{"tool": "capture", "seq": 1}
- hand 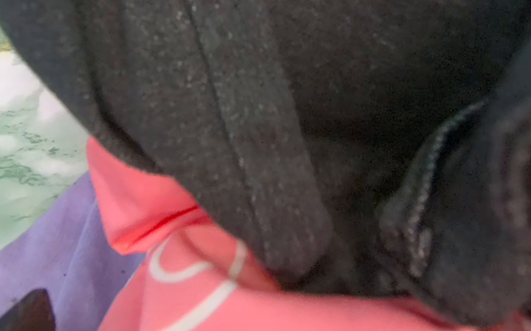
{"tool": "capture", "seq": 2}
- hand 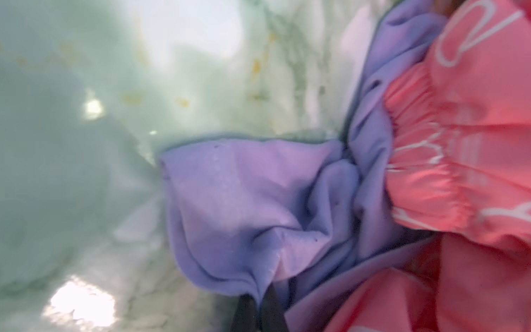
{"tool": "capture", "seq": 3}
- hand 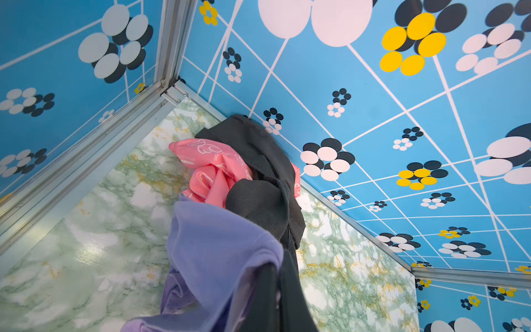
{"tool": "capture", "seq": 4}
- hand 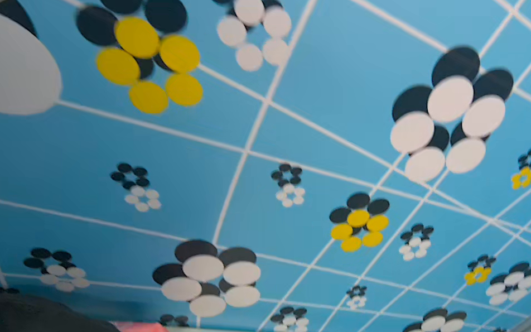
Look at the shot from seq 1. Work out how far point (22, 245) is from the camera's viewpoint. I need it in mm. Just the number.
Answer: 179
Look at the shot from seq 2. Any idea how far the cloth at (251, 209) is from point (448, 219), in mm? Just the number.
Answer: 79
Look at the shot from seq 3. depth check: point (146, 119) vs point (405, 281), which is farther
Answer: point (405, 281)
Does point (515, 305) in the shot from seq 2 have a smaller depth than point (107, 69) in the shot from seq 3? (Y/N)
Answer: Y.
